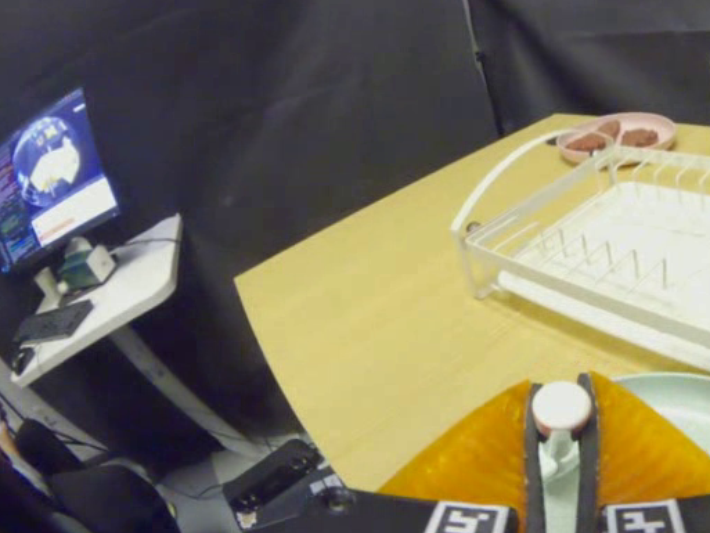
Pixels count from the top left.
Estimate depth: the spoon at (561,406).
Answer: 10.8 cm
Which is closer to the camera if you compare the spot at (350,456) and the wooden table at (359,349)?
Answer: the spot at (350,456)
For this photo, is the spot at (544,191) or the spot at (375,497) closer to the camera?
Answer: the spot at (375,497)
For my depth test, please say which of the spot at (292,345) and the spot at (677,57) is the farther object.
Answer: the spot at (677,57)
